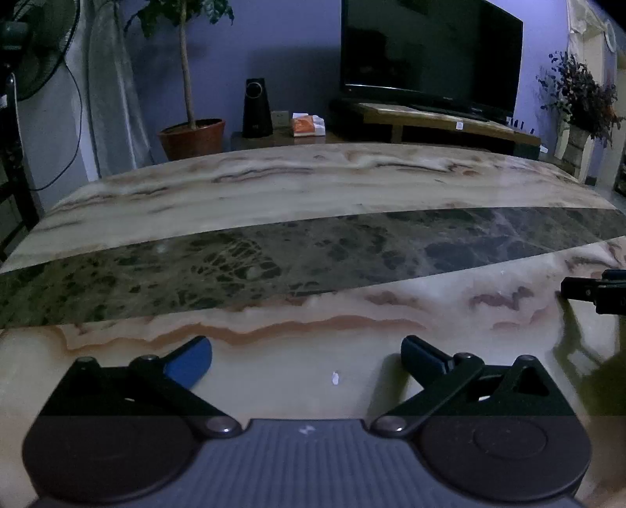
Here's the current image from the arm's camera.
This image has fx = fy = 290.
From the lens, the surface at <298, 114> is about 106.2 centimetres away.
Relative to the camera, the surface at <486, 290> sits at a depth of 19.4 centimetres.
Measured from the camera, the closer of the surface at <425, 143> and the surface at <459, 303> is the surface at <459, 303>.
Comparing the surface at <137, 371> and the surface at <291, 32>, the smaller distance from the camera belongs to the surface at <137, 371>.
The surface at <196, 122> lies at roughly 97.8 centimetres from the camera.
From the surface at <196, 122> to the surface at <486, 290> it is 114.0 centimetres.
